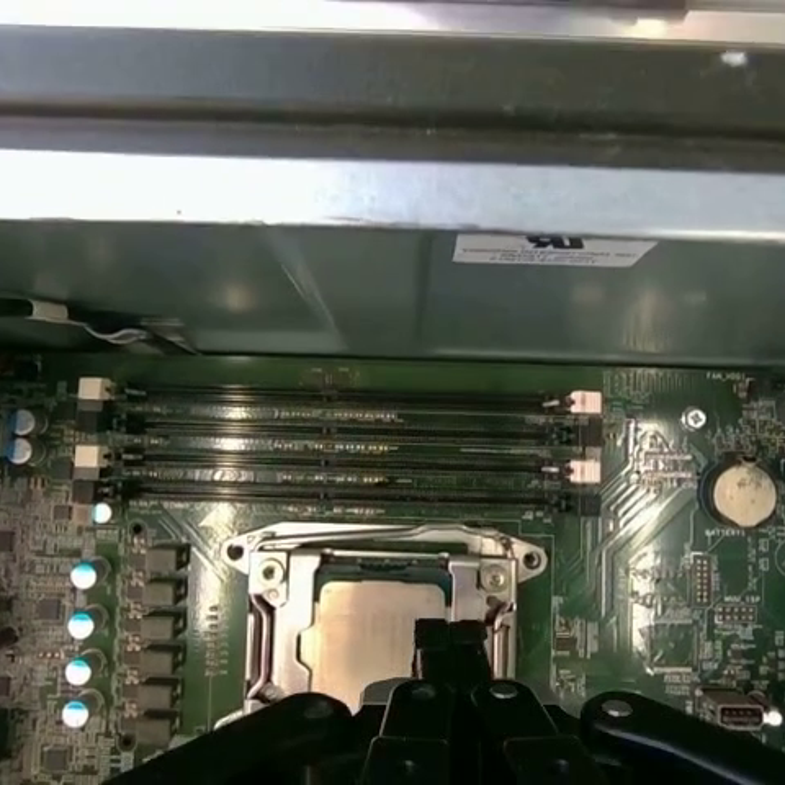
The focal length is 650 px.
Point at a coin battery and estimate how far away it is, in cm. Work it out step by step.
Location: (741, 488)
Endpoints: (701, 479), (775, 503)
Size in pixels = √((775 - 701)² + (503 - 479)²) = 78 px
Physical size ≈ 2.3 cm
Depth = focal length × physical size / size in pixels = 650 × 2.3 / 78 = 19.2 cm
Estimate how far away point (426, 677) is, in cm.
12.5
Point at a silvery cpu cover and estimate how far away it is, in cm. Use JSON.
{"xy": [269, 628], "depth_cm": 19.9}
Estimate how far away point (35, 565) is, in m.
0.205
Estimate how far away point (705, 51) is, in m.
0.061
